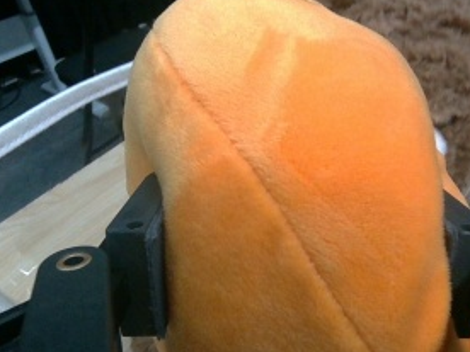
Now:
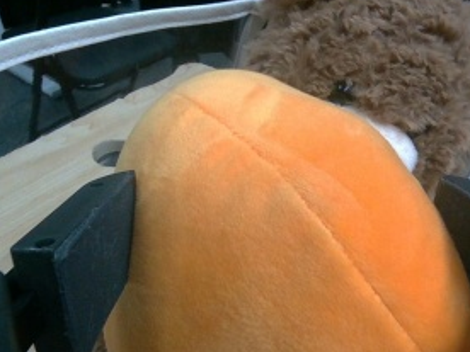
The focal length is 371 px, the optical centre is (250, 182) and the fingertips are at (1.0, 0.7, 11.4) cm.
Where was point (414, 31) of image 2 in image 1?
[430, 28]
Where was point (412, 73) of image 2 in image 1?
[432, 69]
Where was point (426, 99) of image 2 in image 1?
[449, 91]
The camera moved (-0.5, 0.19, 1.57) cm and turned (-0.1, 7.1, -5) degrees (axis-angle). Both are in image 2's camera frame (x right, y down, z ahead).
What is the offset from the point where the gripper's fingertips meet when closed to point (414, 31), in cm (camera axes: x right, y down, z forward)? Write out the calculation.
In image 1: (430, 28)
Lens distortion: small
Without the rotation = (430, 28) rotated by (0.1, -7.1, 5) degrees = (388, 49)
Disparity in x = 388 − 414 = -26 px
Pixels from centre = 388 − 250 = 138 px
Depth = (focal length × move right − pixels from centre × move ahead) ÷ disparity = (371 × (-0.5) − 138 × 1.57) ÷ (-26) = (-185.5 − 216.66) ÷ (-26) = -402.16 ÷ (-26) = 15.5 cm
Right of the camera = (x − centre x) × depth ÷ focal length = (414 − 250) × 15.5 ÷ 371 = 6.9 cm
Down from the camera = (y − centre y) × depth ÷ focal length = (31 − 182) × 15.5 ÷ 371 = -6.3 cm
From the fingertips = (right, down, depth) − fingertips = (6.9, -6.3, 15.5) − (1.0, 0.7, 11.4) = (5.9, -7.0, 4.1) cm
Between the fingers? no
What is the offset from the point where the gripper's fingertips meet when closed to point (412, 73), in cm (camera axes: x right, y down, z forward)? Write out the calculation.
In image 1: (432, 69)
Lens distortion: small
Without the rotation = (432, 69) rotated by (0.1, -7.1, 5) degrees = (387, 88)
Disparity in x = 387 − 412 = -25 px
Pixels from centre = 387 − 250 = 137 px
Depth = (focal length × move right − pixels from centre × move ahead) ÷ disparity = (371 × (-0.5) − 137 × 1.57) ÷ (-25) = (-185.5 − 215.09) ÷ (-25) = -400.59 ÷ (-25) = 16.0 cm
Right of the camera = (x − centre x) × depth ÷ focal length = (412 − 250) × 16.0 ÷ 371 = 7.0 cm
Down from the camera = (y − centre y) × depth ÷ focal length = (73 − 182) × 16.0 ÷ 371 = -4.7 cm
From the fingertips = (right, down, depth) − fingertips = (7.0, -4.7, 16.0) − (1.0, 0.7, 11.4) = (6.0, -5.4, 4.6) cm
Between the fingers? no
